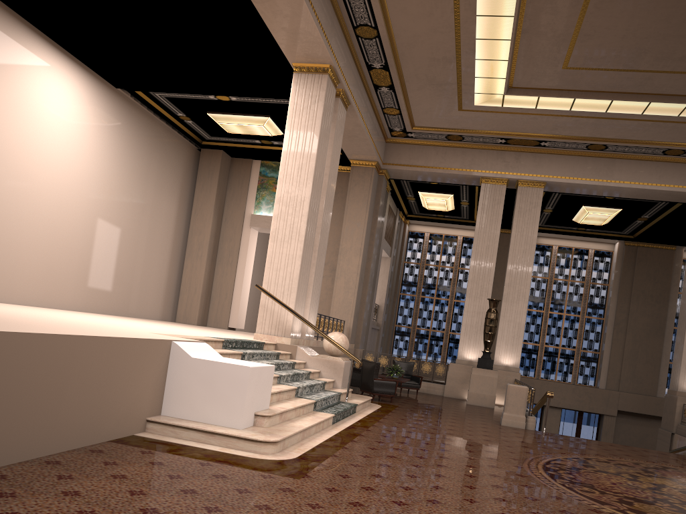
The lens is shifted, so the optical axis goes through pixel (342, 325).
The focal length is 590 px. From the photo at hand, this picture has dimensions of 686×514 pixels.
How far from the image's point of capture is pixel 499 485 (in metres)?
5.94

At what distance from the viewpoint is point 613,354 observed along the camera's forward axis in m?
22.2

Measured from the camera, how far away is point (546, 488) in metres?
6.11

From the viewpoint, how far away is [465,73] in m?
12.9

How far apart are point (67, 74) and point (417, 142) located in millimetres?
9270

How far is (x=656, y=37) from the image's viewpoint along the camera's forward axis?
10.7 metres

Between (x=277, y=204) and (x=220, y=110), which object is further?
(x=220, y=110)

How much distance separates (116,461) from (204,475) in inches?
28.8

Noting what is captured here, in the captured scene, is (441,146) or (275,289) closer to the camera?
(275,289)

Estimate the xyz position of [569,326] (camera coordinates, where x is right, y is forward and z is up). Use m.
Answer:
(8.91, 23.19, -0.06)

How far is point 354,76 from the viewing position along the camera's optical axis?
12808mm

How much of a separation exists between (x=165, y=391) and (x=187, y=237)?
42.0 feet

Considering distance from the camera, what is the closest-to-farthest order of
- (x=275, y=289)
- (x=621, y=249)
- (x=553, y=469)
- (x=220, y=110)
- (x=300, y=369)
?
(x=553, y=469) < (x=300, y=369) < (x=275, y=289) < (x=220, y=110) < (x=621, y=249)

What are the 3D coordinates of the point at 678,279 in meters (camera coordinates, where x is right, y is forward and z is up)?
(12.49, 21.94, 1.68)

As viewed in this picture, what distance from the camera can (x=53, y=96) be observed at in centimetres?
1213

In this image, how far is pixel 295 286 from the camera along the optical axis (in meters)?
11.2

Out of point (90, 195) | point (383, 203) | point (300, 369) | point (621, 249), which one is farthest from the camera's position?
point (621, 249)

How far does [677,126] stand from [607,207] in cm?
475

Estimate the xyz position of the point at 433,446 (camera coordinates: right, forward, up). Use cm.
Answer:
(118, 774, -160)

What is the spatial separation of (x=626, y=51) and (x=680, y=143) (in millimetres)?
4766

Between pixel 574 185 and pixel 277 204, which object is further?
pixel 574 185

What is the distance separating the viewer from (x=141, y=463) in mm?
4830

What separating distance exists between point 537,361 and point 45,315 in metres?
19.3
